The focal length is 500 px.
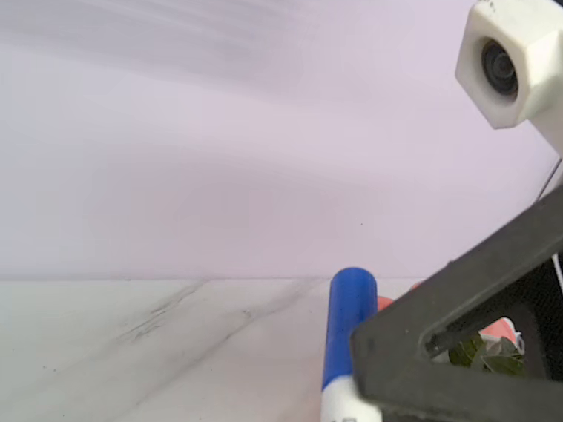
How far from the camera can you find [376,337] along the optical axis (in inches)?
4.11

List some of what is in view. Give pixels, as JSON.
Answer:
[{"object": "blue pen cap", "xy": [346, 322]}]

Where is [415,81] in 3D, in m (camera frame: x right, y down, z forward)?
(0.135, -0.116, 0.492)

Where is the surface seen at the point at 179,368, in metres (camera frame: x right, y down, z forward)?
(-0.078, 0.119, 0.404)

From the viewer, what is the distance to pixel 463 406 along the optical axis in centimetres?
9.2

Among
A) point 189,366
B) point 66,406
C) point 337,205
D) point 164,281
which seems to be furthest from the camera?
point 337,205

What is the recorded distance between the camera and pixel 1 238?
41.8 cm

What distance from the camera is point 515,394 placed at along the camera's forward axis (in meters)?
0.089

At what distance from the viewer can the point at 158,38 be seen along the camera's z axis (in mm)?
391

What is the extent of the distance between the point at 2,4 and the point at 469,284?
34.8cm

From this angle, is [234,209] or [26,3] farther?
[234,209]

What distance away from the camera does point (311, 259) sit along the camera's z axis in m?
0.559

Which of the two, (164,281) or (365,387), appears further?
(164,281)

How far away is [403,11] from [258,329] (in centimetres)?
29.7

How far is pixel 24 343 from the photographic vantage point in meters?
0.386

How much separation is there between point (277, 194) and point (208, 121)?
9.9 centimetres

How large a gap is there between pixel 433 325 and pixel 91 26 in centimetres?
34.0

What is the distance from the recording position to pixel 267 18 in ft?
1.349
